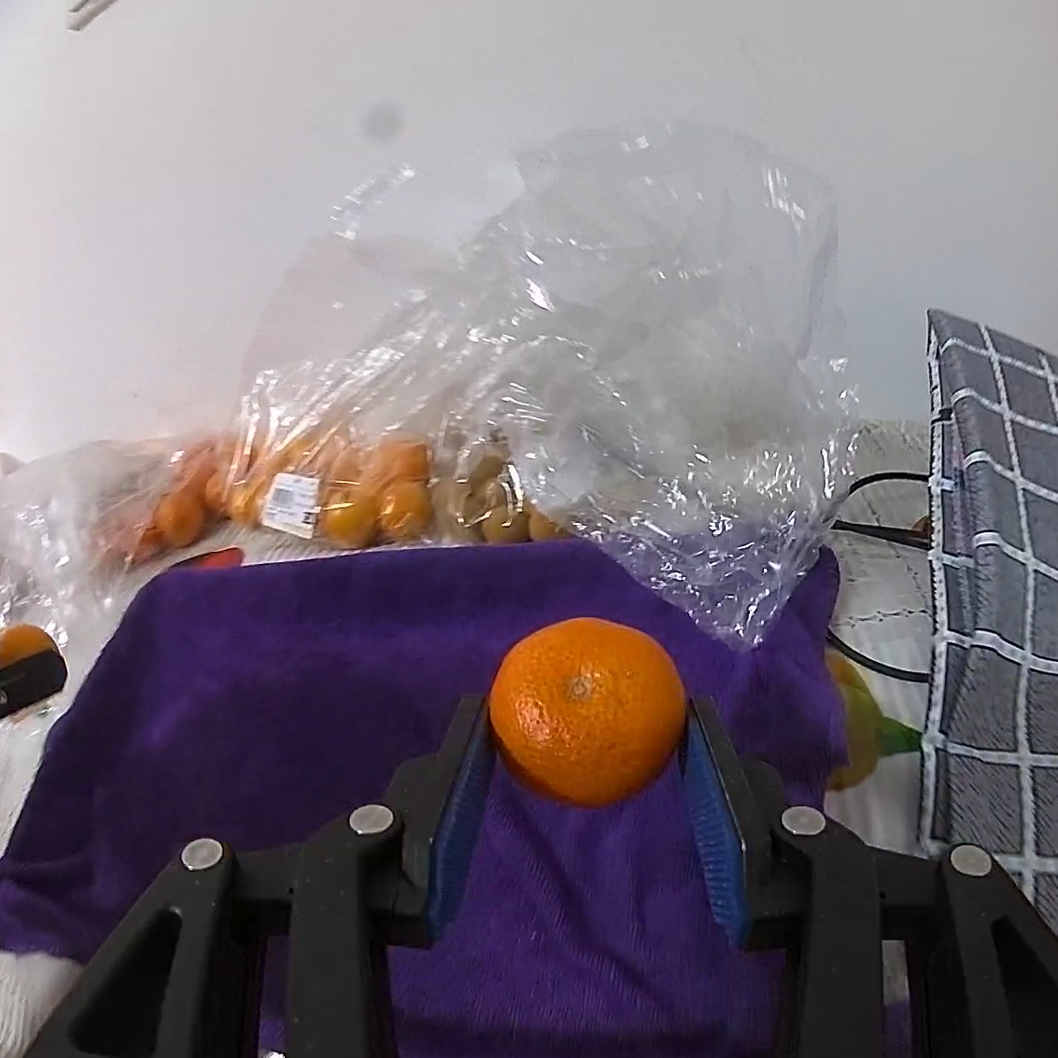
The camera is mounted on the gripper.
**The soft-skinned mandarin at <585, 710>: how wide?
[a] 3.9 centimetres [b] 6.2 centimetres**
a

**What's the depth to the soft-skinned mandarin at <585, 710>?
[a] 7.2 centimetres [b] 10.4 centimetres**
b

